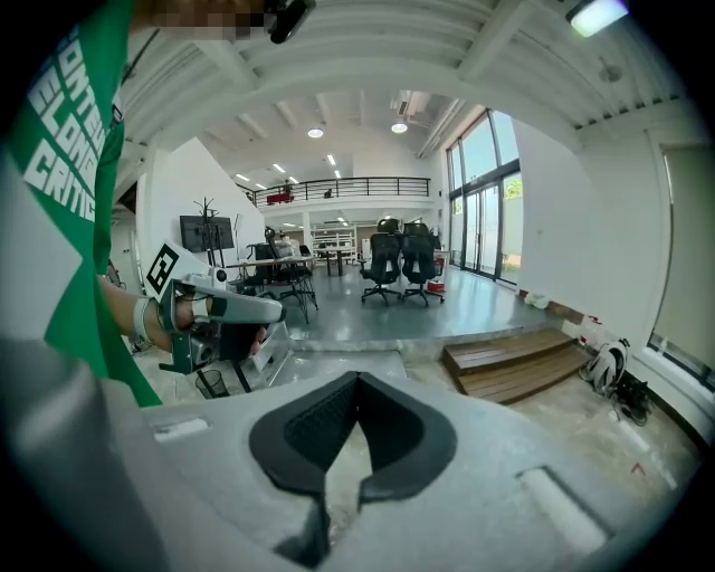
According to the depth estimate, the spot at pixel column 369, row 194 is 21 feet from the camera.
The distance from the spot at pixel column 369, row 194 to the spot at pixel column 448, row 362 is 22 feet.
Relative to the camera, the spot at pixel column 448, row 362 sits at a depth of 5 feet.
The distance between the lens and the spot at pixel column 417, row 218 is 24 feet.
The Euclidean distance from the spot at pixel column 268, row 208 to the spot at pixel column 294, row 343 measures 22 feet.
